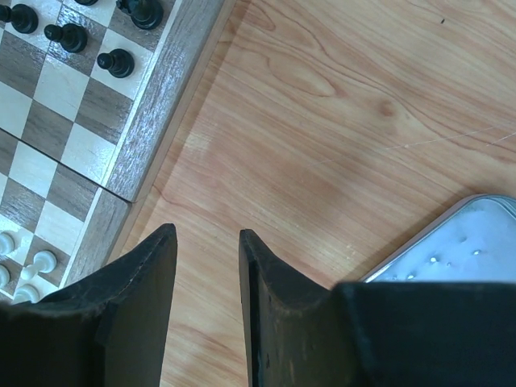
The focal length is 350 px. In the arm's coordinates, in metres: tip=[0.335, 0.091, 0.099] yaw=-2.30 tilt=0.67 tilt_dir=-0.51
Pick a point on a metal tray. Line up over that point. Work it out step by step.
Metal tray: pixel (488, 243)
Spot straight below the gripper: (233, 189)
Offset right in the picture ≈ 0.154 m
Offset up in the picture ≈ -0.027 m
Picture right, in the arm's axes = (cos(yaw), sin(yaw)) = (cos(-2.30), sin(-2.30)) = (-0.666, -0.746)
Picture up, in the arm's axes = (-sin(yaw), cos(yaw)) = (0.746, -0.666)
Move = offset right × picture right + offset up × picture up = 0.154 × (-0.666, -0.746) + (-0.027) × (0.746, -0.666) = (-0.123, -0.097) m
Target = tip + move = (0.335, 0.091) + (-0.123, -0.097) = (0.212, -0.006) m
Distance to move = √((-0.123)² + (-0.097)²) = 0.157 m
Lined up to begin with (within 0.02 m)? 0.157 ≥ 0.02, so no
